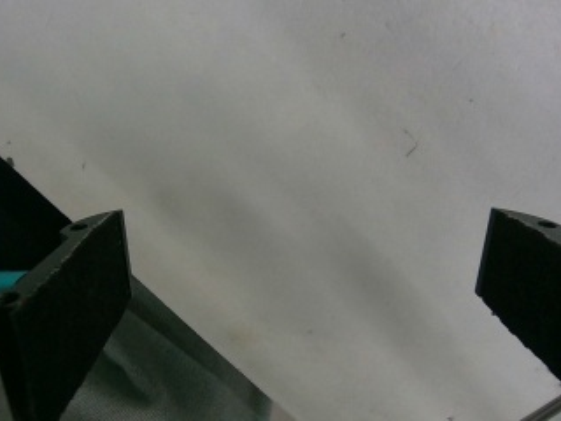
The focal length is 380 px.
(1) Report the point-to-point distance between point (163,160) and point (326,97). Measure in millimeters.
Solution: 55 millimeters
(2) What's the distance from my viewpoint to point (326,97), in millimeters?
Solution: 116 millimeters
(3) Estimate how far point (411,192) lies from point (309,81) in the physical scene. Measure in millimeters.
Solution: 47 millimeters
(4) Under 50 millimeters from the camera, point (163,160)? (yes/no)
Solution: no
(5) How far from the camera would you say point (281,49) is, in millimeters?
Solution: 114 millimeters
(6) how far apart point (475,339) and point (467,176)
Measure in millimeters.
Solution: 56 millimeters
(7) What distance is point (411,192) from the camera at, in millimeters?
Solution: 122 millimeters
